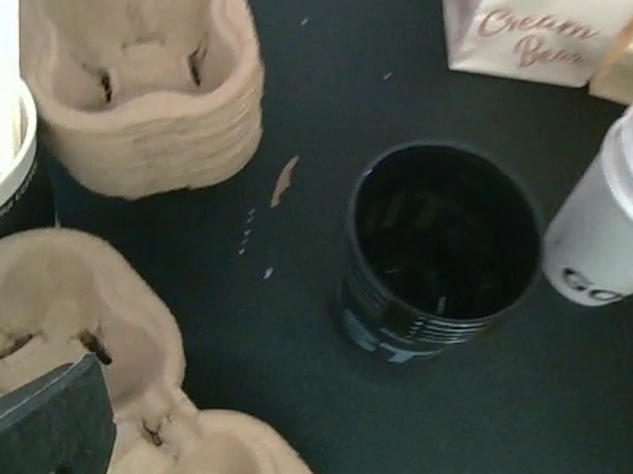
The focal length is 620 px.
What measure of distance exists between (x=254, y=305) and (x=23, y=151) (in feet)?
0.48

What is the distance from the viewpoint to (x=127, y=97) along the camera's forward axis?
12.84 inches

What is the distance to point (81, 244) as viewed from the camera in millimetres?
290

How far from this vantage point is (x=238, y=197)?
389 mm

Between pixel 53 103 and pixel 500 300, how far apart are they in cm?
21.5

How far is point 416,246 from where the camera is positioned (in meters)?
0.34

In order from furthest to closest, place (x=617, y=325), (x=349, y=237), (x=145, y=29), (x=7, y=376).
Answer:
1. (x=617, y=325)
2. (x=145, y=29)
3. (x=7, y=376)
4. (x=349, y=237)

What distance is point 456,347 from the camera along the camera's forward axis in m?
0.36

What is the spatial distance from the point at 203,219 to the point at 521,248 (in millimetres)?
190

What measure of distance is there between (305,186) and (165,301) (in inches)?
4.30

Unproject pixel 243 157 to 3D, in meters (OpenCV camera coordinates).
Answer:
(-0.039, -0.043, 0.341)

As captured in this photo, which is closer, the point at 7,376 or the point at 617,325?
the point at 7,376

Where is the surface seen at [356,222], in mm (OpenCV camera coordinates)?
(18, -7, 280)

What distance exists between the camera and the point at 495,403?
1.152 feet

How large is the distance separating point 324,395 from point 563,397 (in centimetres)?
14.0

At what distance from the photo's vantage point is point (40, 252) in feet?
0.95

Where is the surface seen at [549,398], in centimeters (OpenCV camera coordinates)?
(13.5, 9.4, 35.6)

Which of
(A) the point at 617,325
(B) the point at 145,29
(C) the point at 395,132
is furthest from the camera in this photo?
(C) the point at 395,132

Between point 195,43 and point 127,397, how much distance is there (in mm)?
180

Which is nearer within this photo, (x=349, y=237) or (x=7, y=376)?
(x=349, y=237)

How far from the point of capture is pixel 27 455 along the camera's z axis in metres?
0.08

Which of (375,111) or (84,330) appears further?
(375,111)

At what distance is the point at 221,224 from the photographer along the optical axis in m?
0.38
